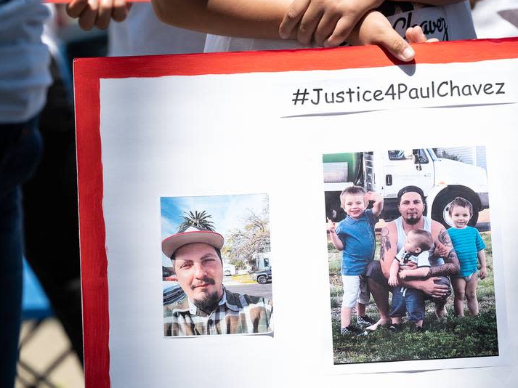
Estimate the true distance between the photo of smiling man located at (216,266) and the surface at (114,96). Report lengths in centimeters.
Around 23.1cm.
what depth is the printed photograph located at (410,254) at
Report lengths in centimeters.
The printed photograph located at (410,254) sits about 159.1cm away.
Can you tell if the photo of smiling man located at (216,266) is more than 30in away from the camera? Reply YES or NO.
YES
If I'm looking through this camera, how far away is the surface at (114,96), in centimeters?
Roughly 158.7cm.
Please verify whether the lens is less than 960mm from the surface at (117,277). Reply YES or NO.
NO
